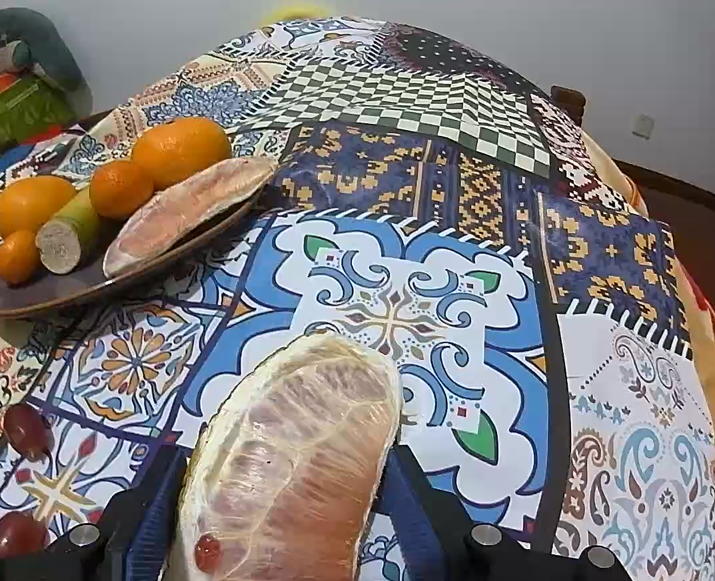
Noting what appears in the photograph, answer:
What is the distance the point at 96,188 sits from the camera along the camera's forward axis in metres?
0.19

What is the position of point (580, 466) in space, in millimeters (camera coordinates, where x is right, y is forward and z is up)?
(80, 119, -55)

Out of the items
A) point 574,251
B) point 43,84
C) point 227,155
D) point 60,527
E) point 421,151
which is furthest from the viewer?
point 43,84

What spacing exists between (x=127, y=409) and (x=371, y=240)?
12.6 centimetres

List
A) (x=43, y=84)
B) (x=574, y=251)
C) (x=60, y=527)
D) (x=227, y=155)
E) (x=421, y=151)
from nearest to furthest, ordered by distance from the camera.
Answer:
1. (x=60, y=527)
2. (x=574, y=251)
3. (x=227, y=155)
4. (x=421, y=151)
5. (x=43, y=84)

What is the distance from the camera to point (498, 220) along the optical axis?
213 mm

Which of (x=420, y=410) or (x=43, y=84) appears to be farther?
(x=43, y=84)

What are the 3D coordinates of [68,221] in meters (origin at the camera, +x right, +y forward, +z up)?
(-0.150, 0.179, 0.043)

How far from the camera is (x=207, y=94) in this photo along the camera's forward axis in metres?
0.40

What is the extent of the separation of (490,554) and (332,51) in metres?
0.50

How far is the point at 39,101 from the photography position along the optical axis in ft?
3.63

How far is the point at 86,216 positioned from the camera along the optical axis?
7.50 inches

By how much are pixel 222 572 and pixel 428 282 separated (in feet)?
0.42

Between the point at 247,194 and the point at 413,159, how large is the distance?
0.370 ft

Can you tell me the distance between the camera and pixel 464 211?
0.21 meters

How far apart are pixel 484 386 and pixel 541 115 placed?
36.5 centimetres

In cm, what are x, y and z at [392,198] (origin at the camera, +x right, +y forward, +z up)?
(2.0, 21.6, 4.9)

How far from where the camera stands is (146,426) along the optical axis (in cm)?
12.6

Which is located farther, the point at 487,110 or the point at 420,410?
the point at 487,110

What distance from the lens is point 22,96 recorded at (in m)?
1.02

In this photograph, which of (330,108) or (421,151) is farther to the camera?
(330,108)

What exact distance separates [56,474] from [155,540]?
0.08 meters

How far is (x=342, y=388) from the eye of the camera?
0.12 meters
